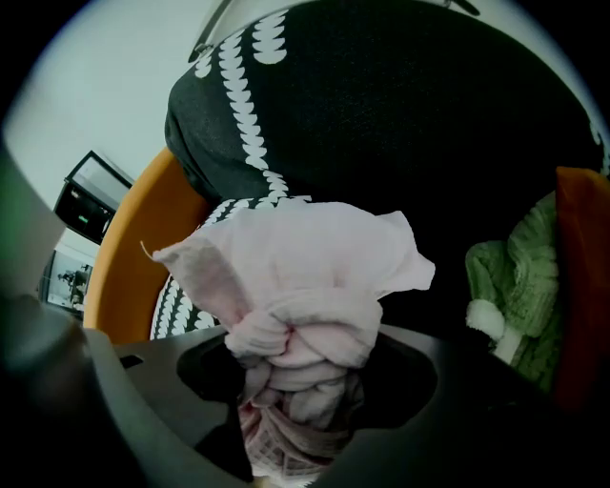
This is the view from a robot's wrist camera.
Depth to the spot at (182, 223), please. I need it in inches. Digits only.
12.1
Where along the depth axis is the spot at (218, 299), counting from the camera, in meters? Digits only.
0.069
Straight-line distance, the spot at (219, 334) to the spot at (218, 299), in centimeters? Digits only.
2.2
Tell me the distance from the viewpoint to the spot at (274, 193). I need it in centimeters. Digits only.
28.1
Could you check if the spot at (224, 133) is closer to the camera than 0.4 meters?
yes
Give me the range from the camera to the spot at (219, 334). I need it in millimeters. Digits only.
69
